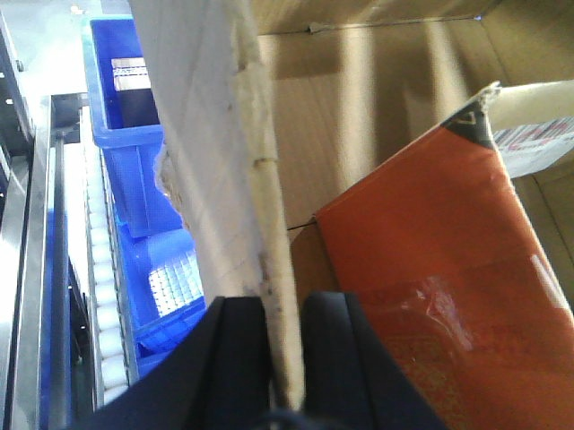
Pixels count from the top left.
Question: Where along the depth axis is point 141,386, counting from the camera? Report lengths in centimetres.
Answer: 7.3

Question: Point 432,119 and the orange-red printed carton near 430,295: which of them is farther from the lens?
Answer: point 432,119

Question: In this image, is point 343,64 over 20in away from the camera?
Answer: no

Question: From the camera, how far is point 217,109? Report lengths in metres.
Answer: 0.108

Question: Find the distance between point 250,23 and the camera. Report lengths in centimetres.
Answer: 8.9

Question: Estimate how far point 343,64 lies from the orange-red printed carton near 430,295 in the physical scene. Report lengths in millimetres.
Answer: 199

